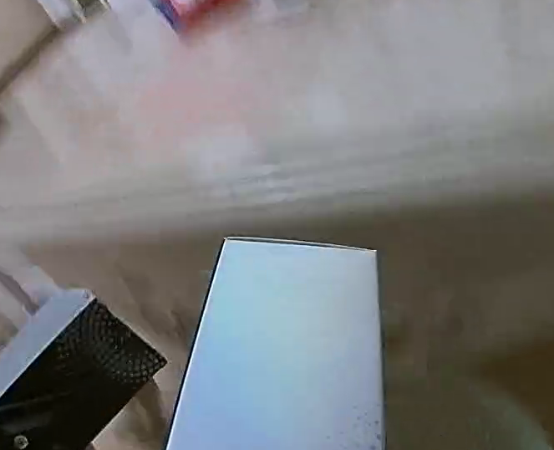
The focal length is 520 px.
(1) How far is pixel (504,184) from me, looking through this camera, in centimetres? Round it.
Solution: It's about 17 cm away.
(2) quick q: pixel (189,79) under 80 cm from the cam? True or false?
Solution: True
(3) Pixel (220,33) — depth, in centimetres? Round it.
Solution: Looks like 37 cm.
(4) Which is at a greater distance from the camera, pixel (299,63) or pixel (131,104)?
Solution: Pixel (131,104), by depth.
